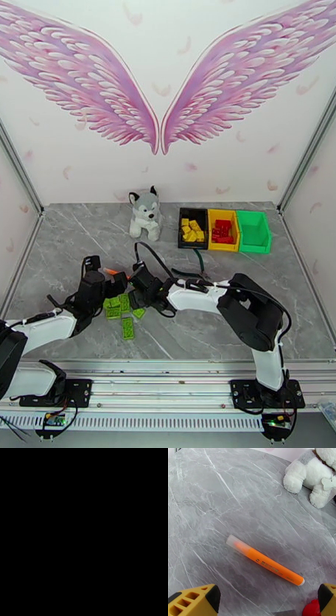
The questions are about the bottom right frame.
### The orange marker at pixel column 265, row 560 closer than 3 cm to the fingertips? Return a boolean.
False

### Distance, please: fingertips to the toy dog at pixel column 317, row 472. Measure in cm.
25.9 cm

